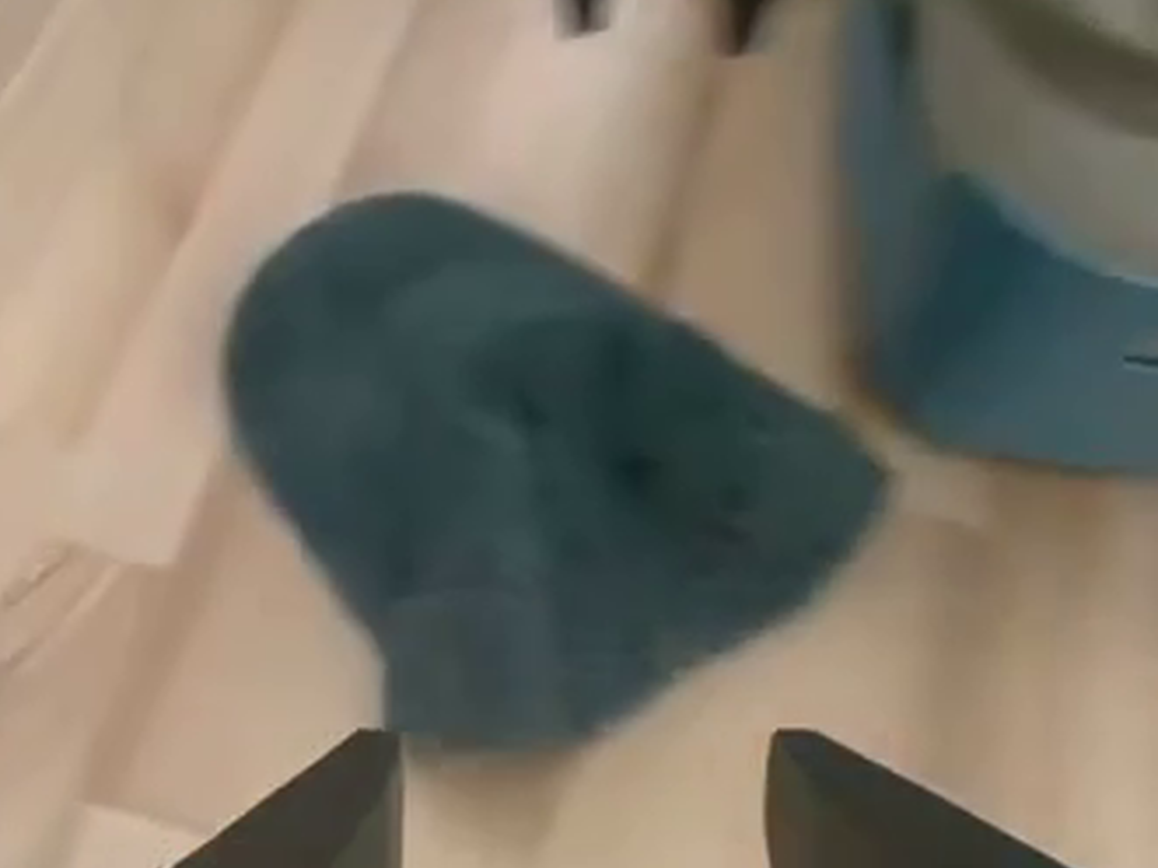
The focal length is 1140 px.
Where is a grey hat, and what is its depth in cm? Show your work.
Location: (572, 502)
Edges: (319, 561), (690, 331)
Apparent size = sqrt((690 - 319)^2 + (561 - 331)^2) = 437 px
Real size ≈ 14.4 cm
Distance from the camera = focal length * real size / apparent size = 1140 * 14.4 / 437 = 37.6 cm
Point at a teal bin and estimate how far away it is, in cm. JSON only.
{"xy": [1051, 362], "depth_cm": 36.6}
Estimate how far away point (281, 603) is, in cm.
37.5
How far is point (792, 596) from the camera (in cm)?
38.6
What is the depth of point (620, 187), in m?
0.467
